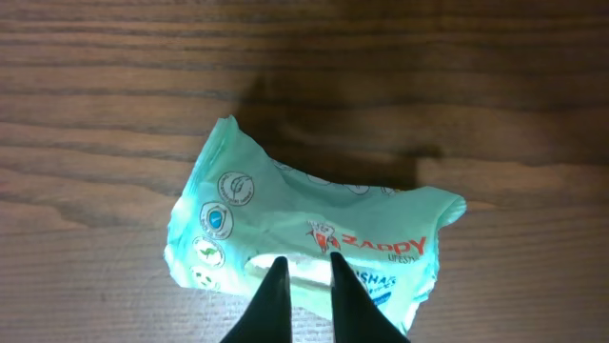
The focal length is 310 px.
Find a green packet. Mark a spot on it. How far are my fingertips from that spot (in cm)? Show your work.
Where the fingertips would meet: pixel (301, 283), depth ≈ 9.5 cm
Green packet: pixel (259, 212), depth ≈ 11.5 cm
Ahead = object depth − fingertip depth = 11.5 − 9.5 = 2.0 cm
Right of the fingertips ≈ -1.6 cm
Down from the fingertips ≈ -1.9 cm
Total distance = √(ahead² + right² + down²) = √(2.0² + (-1.6)² + (-1.9)²) = 3.2 cm
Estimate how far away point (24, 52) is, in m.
0.133
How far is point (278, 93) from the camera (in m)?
0.140
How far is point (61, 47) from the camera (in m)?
0.133
